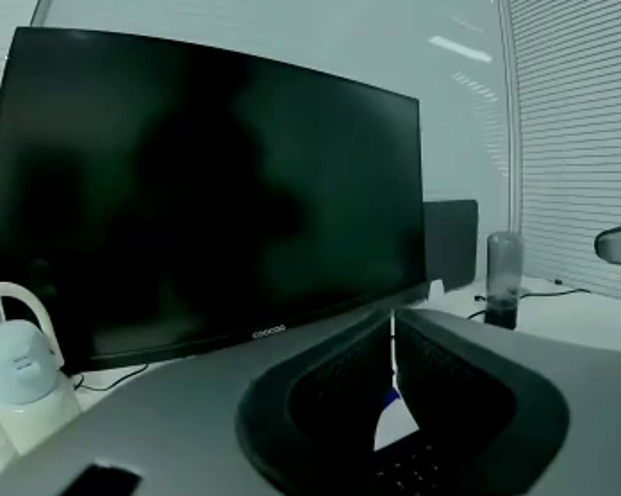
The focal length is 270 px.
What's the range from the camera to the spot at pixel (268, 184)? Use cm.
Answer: Around 34 cm.
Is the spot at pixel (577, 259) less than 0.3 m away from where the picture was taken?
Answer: No
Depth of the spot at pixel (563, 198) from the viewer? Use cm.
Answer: It's 54 cm away.
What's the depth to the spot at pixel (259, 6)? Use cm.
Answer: Close to 42 cm.
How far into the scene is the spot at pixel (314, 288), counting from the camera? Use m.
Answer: 0.39 m from the camera.
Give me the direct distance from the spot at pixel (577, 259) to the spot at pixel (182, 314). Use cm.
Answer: 90 cm
